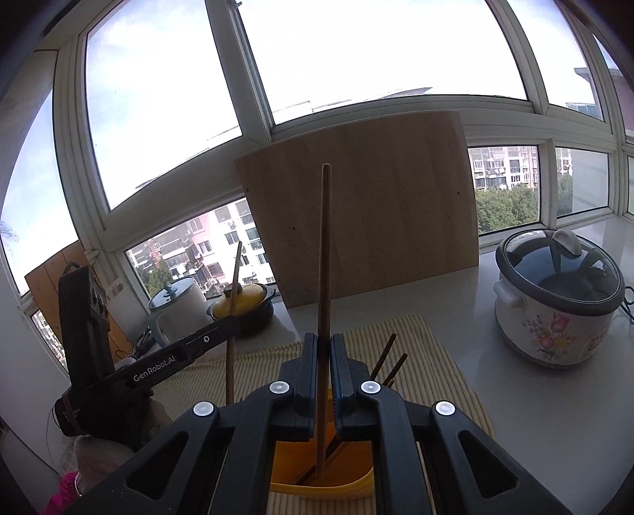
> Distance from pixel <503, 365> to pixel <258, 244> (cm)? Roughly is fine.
approximately 67 cm
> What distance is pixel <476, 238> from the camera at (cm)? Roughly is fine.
approximately 54 cm
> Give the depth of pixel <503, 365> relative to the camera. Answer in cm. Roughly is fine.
approximately 30 cm
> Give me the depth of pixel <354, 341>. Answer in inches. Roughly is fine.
approximately 18 in
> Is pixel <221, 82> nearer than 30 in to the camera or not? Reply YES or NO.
YES
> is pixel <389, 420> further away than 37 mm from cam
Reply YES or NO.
YES
